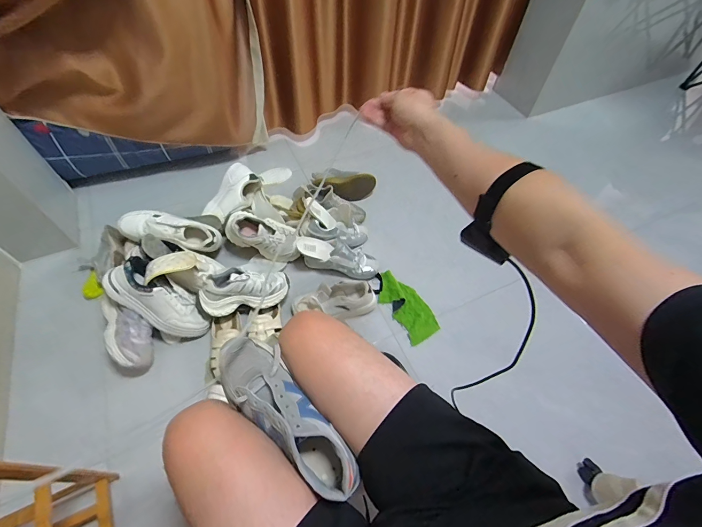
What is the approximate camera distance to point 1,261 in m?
1.149

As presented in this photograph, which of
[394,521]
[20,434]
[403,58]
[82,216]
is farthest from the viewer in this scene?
[403,58]

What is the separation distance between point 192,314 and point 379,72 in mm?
1264

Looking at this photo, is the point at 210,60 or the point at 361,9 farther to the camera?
the point at 361,9

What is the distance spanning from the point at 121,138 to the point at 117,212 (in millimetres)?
296

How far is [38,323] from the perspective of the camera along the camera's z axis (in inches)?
40.87

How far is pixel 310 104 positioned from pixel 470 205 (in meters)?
1.299

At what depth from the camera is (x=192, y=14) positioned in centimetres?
97.6

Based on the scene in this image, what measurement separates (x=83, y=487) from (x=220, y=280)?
21.99 inches

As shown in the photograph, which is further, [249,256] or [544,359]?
[249,256]

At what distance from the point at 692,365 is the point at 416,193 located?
3.655 ft

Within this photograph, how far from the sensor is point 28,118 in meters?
1.108

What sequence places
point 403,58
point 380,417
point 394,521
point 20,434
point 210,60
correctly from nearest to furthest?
1. point 394,521
2. point 380,417
3. point 20,434
4. point 210,60
5. point 403,58

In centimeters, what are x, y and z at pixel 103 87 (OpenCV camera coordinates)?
(-76.1, -54.1, 107.2)

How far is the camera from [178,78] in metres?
1.092

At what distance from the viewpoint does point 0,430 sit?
0.863 meters

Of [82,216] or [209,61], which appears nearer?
[209,61]

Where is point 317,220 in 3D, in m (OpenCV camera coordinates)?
(-0.108, -0.140, 1.129)

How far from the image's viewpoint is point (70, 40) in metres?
0.951

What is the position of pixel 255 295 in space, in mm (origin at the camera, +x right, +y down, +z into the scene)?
(-283, 94, 1026)

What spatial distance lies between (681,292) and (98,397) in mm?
1240

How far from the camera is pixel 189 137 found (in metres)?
1.315

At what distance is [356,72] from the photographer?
61.57 inches
